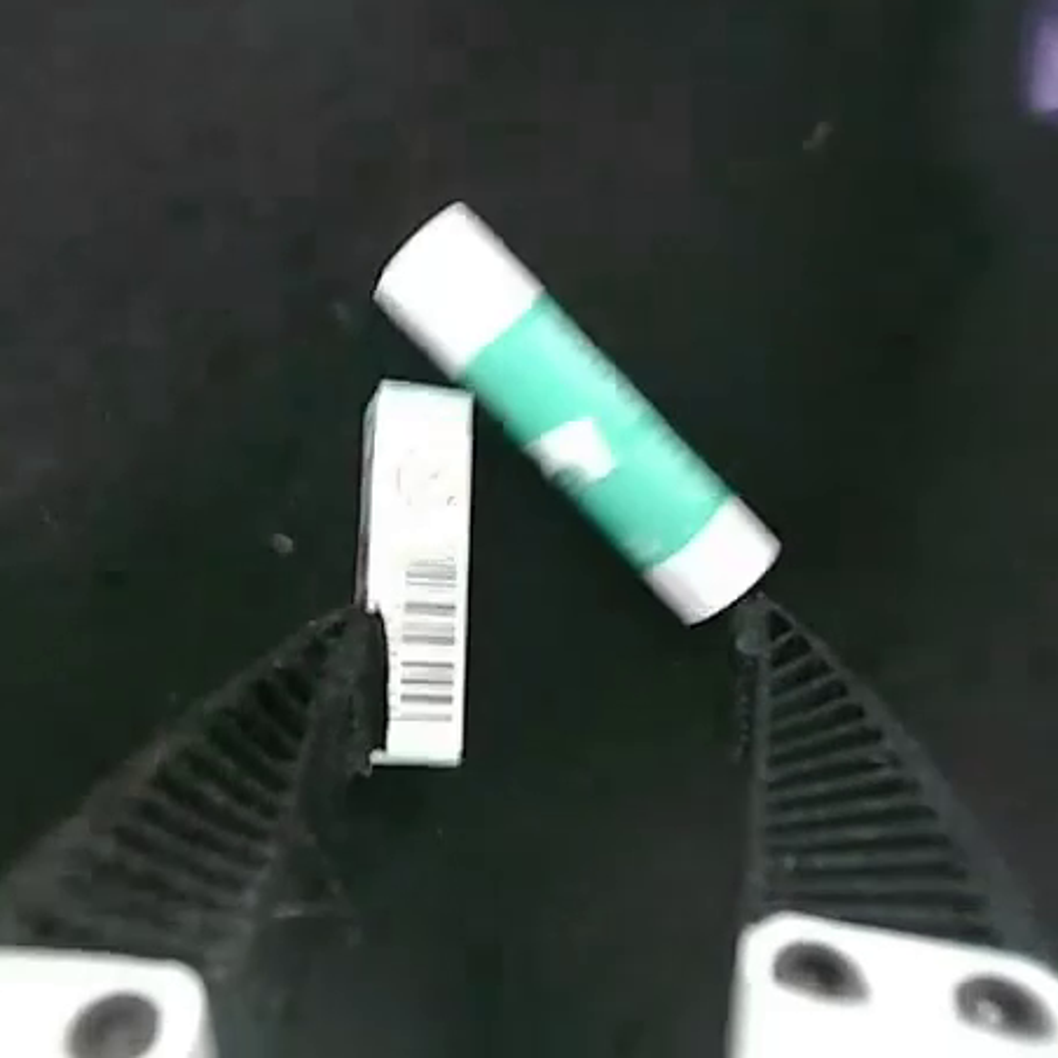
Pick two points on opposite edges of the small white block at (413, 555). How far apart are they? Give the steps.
True size ≈ 5.9 cm
Endpoints: (407, 763), (419, 384)
Size in pixels = √((419 − 407)² + (763 − 384)²) = 379 px
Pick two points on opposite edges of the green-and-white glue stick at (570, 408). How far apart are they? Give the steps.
True size ≈ 8.0 cm
Endpoints: (408, 239), (745, 590)
Size in pixels = √((745 − 408)² + (590 − 239)²) = 487 px
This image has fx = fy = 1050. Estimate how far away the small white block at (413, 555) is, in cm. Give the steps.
Depth = focal length × true size ÷ size in pixels = 1050 × 5.9 ÷ 379 = 16.3 cm
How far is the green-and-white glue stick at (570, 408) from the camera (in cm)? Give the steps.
Depth = focal length × true size ÷ size in pixels = 1050 × 8.0 ÷ 487 = 17.2 cm
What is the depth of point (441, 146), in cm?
19.2
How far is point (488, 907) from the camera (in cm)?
16.8
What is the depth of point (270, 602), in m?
0.171
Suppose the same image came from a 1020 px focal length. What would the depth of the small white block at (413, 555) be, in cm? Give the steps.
Depth = focal length × true size ÷ size in pixels = 1020 × 5.9 ÷ 379 = 15.9 cm
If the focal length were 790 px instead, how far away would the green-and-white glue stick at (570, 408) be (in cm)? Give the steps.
Depth = focal length × true size ÷ size in pixels = 790 × 8.0 ÷ 487 = 13.0 cm
